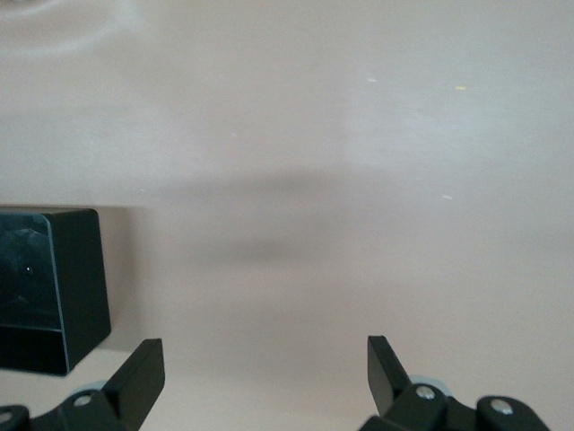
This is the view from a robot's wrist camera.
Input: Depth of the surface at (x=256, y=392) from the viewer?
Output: 56.1 cm.
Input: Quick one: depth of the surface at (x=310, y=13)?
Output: 44.4 cm.
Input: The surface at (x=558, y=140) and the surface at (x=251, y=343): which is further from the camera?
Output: The surface at (x=251, y=343).
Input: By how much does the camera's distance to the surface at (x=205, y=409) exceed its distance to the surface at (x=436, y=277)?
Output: 11.6 cm.
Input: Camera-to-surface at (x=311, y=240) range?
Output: 49.7 cm.
